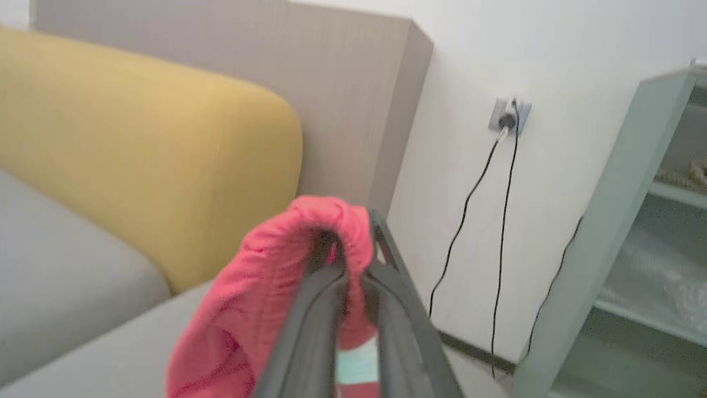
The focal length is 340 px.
Which has the larger depth value, the spot at pixel 592,1 or the spot at pixel 93,249? -> The spot at pixel 592,1.
Please compare the spot at pixel 417,216 and the spot at pixel 28,349 and say which is nearer to the camera. -> The spot at pixel 28,349.
What's the camera's distance to the spot at pixel 121,158 (centimetres)? -> 63 cm.
the depth at the spot at pixel 27,63 (centimetres)? -> 70 cm.
What depth does the camera see the spot at pixel 69,218 at (centimetres)? -> 66 cm.
Between the spot at pixel 69,218 and the spot at pixel 27,63, what's the distance (centimetres)? -> 36 cm.
